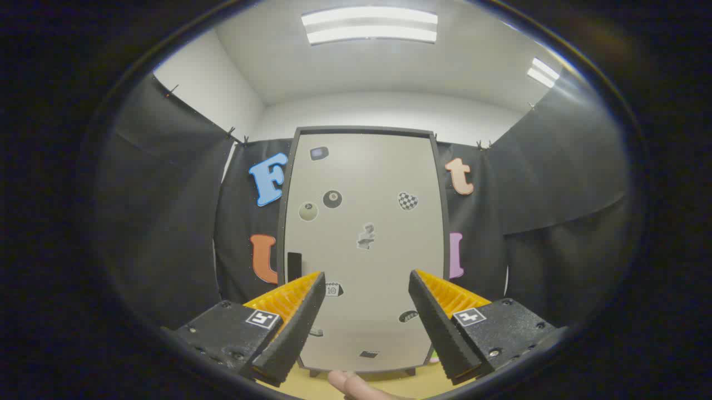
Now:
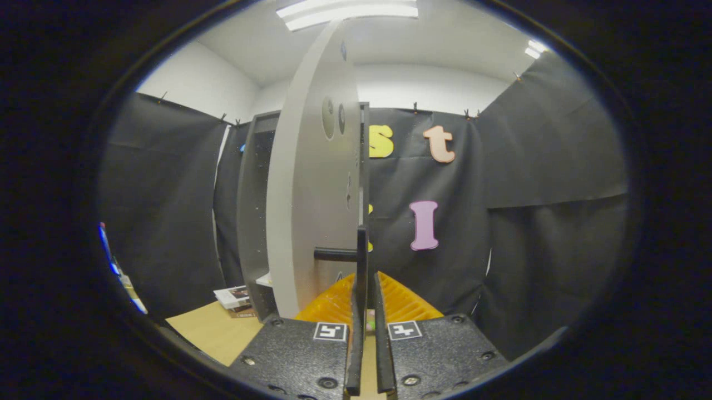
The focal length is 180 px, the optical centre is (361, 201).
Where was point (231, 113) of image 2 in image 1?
[239, 128]
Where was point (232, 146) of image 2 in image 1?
[238, 166]
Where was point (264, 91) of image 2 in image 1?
[270, 111]
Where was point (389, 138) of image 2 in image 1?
hidden
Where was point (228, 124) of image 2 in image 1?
[235, 141]
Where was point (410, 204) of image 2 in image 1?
hidden
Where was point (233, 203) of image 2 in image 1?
[237, 226]
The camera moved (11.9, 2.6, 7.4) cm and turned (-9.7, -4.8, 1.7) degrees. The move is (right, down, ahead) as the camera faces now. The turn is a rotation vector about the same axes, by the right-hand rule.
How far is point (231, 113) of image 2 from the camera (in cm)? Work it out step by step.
Same point in image 1: (239, 128)
Lens distortion: too large to triangulate
Depth ≈ 111.8 cm
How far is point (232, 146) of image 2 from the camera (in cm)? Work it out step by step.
Same point in image 1: (238, 166)
Lens distortion: too large to triangulate
Depth ≈ 99.4 cm
